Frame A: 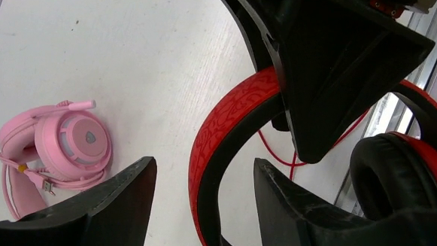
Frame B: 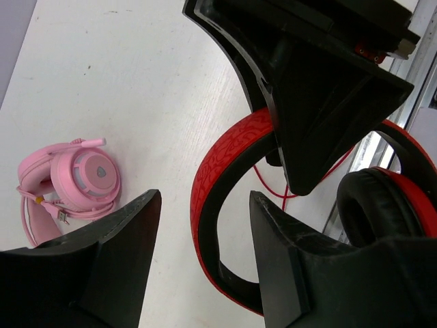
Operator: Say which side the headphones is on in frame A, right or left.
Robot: left
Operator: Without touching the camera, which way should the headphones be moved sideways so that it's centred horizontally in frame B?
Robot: right
